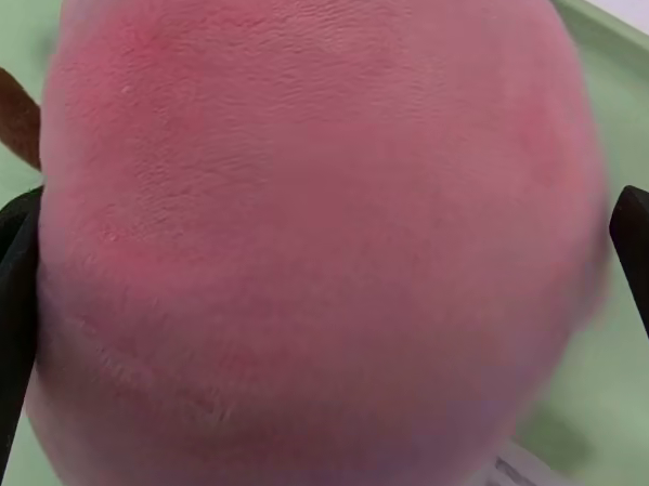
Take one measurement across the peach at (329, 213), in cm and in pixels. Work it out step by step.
Real size ≈ 8.6 cm
Endpoints: (43, 199), (607, 227)
Size in the image = √((607 − 43)² + (227 − 199)²) = 565 px
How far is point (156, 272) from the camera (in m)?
0.092
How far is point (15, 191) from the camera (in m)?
0.182
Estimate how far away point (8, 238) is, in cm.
10.1
